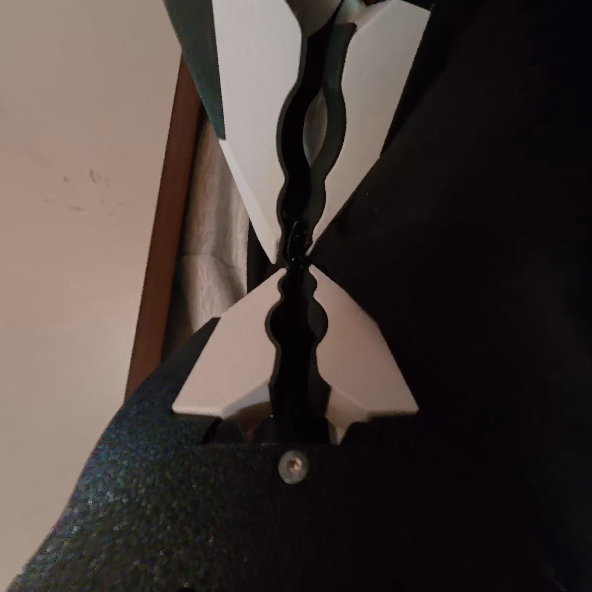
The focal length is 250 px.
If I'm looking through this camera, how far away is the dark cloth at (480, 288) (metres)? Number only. 0.096
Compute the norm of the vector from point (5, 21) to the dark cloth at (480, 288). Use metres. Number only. 0.270
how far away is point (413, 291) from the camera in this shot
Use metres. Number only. 0.084
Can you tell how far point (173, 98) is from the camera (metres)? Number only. 0.134
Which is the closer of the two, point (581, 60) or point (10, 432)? point (581, 60)
